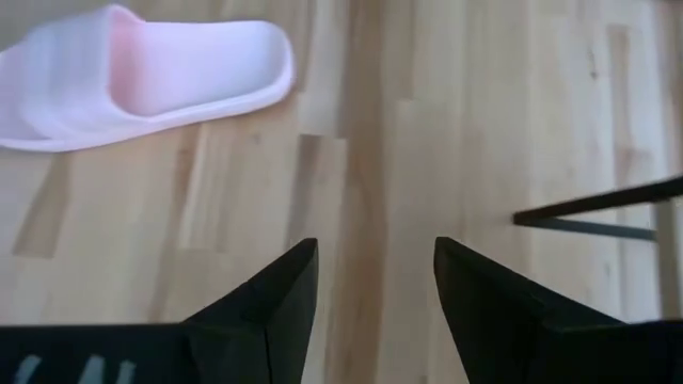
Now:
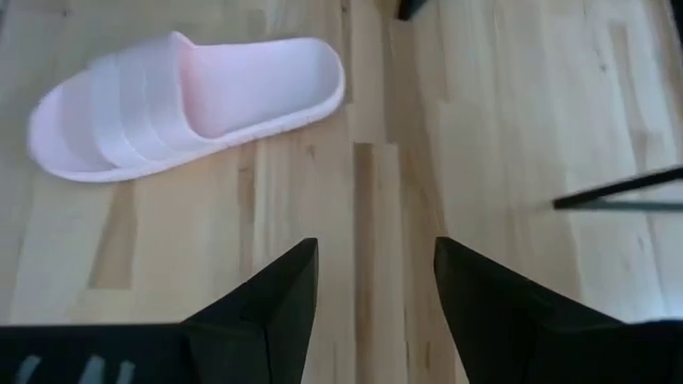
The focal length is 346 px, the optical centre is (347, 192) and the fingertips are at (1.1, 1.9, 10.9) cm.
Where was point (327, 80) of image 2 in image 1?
[272, 66]
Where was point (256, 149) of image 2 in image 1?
[199, 131]
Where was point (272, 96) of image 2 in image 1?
[216, 78]
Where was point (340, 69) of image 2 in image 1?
[289, 56]
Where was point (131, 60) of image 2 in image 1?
[66, 32]
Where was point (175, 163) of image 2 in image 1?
[113, 139]
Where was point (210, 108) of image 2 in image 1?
[150, 86]
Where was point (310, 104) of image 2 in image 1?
[254, 89]
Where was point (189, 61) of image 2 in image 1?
[131, 37]
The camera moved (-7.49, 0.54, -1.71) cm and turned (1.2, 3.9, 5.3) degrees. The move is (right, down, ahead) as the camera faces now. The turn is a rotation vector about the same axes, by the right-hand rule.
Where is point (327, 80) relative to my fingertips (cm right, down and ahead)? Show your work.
Same point in image 1: (272, 66)
Lens distortion: small
Without the rotation = (272, 66) rotated by (-1.2, -3.9, -5.3) degrees = (236, 81)
Shift in x = 236 - 327 = -91 px
Pixels from centre = 236 - 347 = -111 px
Depth = (focal length * move right - pixels from centre * move ahead) / shift = (346 * (-7.49) - (-111) * (-1.71)) / (-91) = (-2591.54 - 189.81) / (-91) = -2781.35 / (-91) = 30.6 cm
Right of the camera = (x - centre x) * depth / focal length = (327 - 347) * 30.6 / 346 = -1.8 cm
Down from the camera = (y - centre y) * depth / focal length = (80 - 192) * 30.6 / 346 = -9.9 cm
Offset = (right, down, depth) - fingertips = (-1.8, -9.9, 30.6) - (1.1, 1.9, 10.9) = (-2.9, -11.8, 19.7) cm
Would the fingertips close on that exact spot? no
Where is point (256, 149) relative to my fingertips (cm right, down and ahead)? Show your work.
Same point in image 1: (199, 131)
Lens distortion: small
Without the rotation = (199, 131) rotated by (-1.2, -3.9, -5.3) degrees = (166, 152)
Shift in x = 166 - 256 = -90 px
Pixels from centre = 166 - 347 = -181 px
Depth = (focal length * move right - pixels from centre * move ahead) / shift = (346 * (-7.49) - (-181) * (-1.71)) / (-90) = (-2591.54 - 309.51) / (-90) = -2901.05 / (-90) = 32.2 cm
Right of the camera = (x - centre x) * depth / focal length = (256 - 347) * 32.2 / 346 = -8.5 cm
Down from the camera = (y - centre y) * depth / focal length = (149 - 192) * 32.2 / 346 = -4.0 cm
Offset = (right, down, depth) - fingertips = (-8.5, -4.0, 32.2) - (1.1, 1.9, 10.9) = (-9.6, -5.9, 21.3) cm
Would the fingertips close on that exact spot? no
